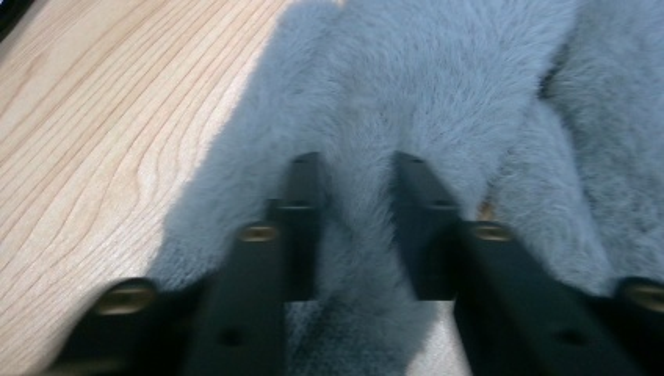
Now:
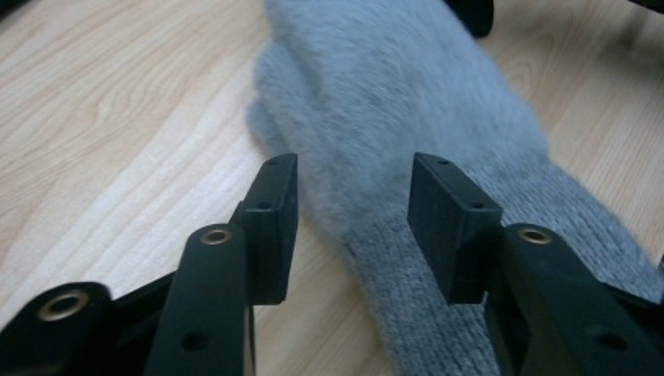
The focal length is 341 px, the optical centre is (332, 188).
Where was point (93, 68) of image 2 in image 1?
[120, 115]
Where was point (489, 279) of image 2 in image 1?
on the gripper
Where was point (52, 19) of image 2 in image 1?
[53, 46]
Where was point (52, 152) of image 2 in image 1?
[90, 255]
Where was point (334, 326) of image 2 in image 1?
out of view
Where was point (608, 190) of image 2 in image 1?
out of view
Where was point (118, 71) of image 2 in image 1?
[155, 115]
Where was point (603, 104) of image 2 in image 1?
out of view
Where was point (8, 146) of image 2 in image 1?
[30, 252]
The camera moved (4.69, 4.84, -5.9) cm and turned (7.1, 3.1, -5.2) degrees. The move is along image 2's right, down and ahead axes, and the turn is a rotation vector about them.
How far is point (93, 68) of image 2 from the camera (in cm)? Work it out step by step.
Match in image 1: (120, 115)
Lens distortion: small
With the camera's turn undone = (120, 115) rotated by (-7.1, -3.1, 5.2) degrees = (104, 137)
Parallax in y = 137 − 68 = 69 px
Pixels from centre = 137 − 188 = -51 px
Depth = (focal length × move down − pixels from centre × move ahead) / parallax = (341 × 4.84 − (-51) × (-5.9)) / 69 = (1650.44 − 300.9) / 69 = 1349.54 / 69 = 19.6 cm
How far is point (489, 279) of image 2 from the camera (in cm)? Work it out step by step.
Match in image 1: it moves with the camera, so can't triangulate
Estimated depth ≈ 7.8 cm
